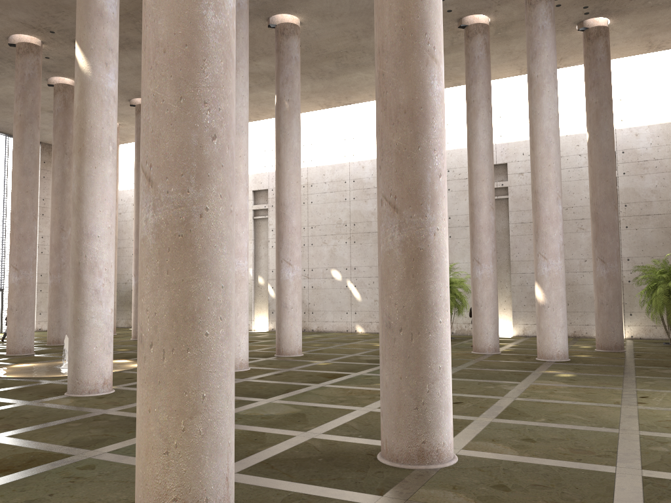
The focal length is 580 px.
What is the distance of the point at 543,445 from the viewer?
22.8 ft

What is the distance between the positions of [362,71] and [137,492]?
2027 centimetres

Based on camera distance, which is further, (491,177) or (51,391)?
(491,177)

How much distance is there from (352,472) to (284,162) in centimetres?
1295

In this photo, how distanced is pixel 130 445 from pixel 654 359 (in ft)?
45.5

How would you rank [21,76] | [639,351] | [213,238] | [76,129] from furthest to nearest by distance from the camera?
1. [21,76]
2. [639,351]
3. [76,129]
4. [213,238]

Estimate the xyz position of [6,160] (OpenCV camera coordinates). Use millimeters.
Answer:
(-17418, -4801, 30739)

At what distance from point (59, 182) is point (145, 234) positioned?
20.4m

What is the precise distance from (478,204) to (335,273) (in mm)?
11458

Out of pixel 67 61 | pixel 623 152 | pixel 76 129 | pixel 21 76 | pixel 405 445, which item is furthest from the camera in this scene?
pixel 623 152

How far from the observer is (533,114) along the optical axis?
16.2m

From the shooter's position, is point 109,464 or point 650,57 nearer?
point 109,464

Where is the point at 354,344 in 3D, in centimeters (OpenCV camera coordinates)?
(71, 342, 2142)

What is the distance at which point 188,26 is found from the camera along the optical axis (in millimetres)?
4746

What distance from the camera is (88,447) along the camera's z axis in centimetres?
708

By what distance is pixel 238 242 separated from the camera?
46.9 feet

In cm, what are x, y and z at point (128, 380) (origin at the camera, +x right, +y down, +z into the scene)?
(-453, 282, 1273)

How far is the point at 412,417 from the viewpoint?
20.1 feet

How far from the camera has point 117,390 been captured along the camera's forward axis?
37.1 ft

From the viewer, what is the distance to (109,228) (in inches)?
442

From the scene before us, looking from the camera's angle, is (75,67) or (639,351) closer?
(75,67)

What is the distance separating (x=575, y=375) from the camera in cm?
1273

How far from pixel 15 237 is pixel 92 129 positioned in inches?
383
